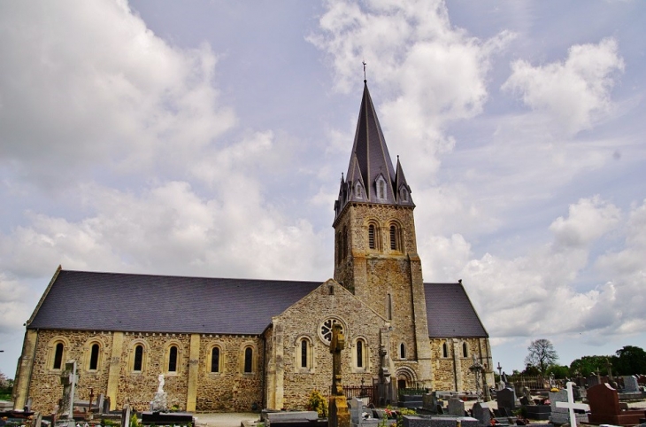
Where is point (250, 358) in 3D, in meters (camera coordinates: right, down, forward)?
(-4.52, 9.07, 31.81)

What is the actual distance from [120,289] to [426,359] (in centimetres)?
2102

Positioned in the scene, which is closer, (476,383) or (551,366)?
(476,383)

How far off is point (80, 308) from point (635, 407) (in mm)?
30294

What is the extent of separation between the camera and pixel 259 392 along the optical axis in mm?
30922

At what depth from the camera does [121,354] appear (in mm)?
30172

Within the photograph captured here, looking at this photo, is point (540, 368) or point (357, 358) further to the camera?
point (540, 368)

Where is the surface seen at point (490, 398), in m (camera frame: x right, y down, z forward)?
(10.26, 11.28, 31.03)

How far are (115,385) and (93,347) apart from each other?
2825mm

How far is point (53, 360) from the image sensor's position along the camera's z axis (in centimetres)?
2956

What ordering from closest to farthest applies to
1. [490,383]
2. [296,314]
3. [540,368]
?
1. [296,314]
2. [490,383]
3. [540,368]

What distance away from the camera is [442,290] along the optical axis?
41.1 metres

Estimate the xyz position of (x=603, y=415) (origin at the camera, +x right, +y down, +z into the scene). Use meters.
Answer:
(8.08, 5.81, 14.59)

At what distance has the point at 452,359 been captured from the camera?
3584 centimetres

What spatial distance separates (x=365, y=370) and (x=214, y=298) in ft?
38.6

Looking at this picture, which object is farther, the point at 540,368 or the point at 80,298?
the point at 540,368

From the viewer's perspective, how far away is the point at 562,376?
217 feet

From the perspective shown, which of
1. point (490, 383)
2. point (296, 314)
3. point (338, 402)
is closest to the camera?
point (338, 402)

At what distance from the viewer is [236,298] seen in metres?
35.1

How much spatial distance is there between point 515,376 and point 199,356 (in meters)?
29.7

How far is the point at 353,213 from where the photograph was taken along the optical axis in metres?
37.1

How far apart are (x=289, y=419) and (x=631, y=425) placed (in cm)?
1026

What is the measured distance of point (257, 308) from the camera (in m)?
34.4
